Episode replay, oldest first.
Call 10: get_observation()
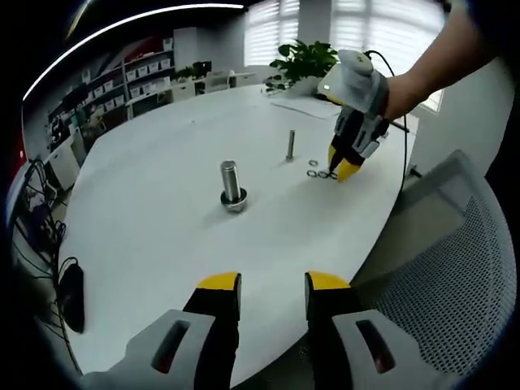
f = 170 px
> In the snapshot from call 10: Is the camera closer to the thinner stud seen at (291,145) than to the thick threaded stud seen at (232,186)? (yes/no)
no
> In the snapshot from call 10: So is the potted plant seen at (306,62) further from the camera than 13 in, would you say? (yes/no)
yes
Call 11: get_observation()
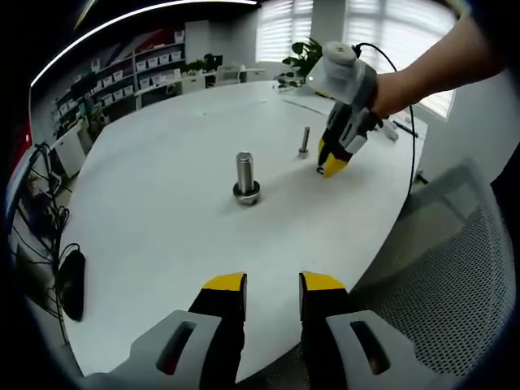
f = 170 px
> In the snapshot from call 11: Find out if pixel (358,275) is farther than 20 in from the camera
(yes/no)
no
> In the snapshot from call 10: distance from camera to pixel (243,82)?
Somewhere near 103.3 in.
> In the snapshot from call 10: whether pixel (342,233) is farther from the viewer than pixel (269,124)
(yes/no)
no
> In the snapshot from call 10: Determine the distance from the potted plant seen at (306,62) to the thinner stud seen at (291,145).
My estimate is 30.7 in.
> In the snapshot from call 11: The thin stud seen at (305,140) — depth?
That's 11.6 in.
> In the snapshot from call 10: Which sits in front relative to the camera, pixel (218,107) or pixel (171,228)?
Pixel (171,228), by the look of it.
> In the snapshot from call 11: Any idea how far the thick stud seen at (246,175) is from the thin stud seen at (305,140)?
approx 6.0 in
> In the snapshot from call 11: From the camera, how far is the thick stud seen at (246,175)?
I'd estimate 7.9 in.
